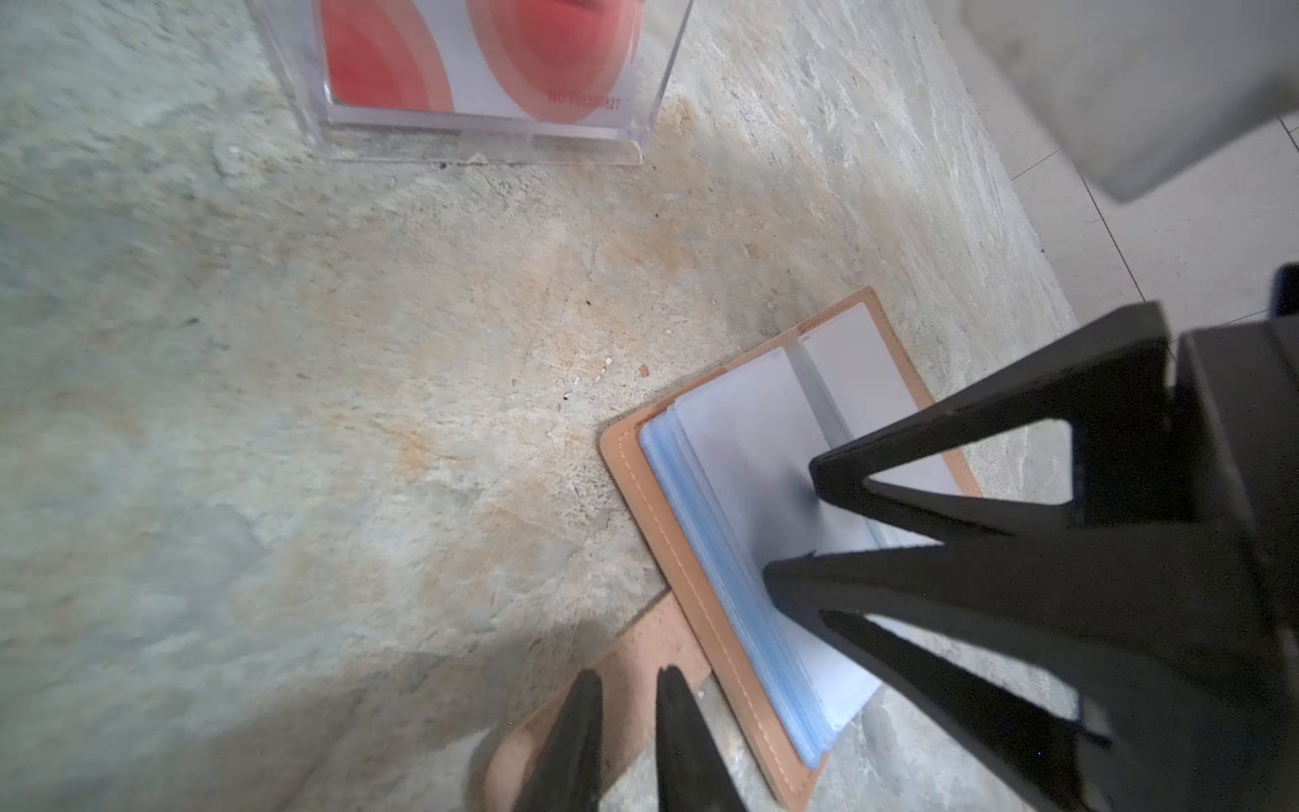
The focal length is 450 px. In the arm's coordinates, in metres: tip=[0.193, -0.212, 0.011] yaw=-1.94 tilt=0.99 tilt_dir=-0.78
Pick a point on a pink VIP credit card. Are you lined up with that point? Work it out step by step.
Pink VIP credit card: at (538, 60)
Spot straight below the gripper: (611, 680)
Gap right in the image ≈ -0.035 m
Gap up in the image ≈ 0.149 m
Image right, in the arm's axes = (cos(yaw), sin(yaw)) = (cos(-1.94), sin(-1.94)) = (-0.361, -0.933)
Image up, in the arm's axes = (-sin(yaw), cos(yaw)) = (0.933, -0.361)
Move = gap right × image right + gap up × image up = -0.035 × (-0.361, -0.933) + 0.149 × (0.933, -0.361) = (0.152, -0.021) m
New position = tip + move = (0.193, -0.212) + (0.152, -0.021) = (0.345, -0.233) m
Length of the move = √(0.152² + (-0.021)²) = 0.153 m
Lined up (within 0.02 m)? 0.153 ≥ 0.02, so no
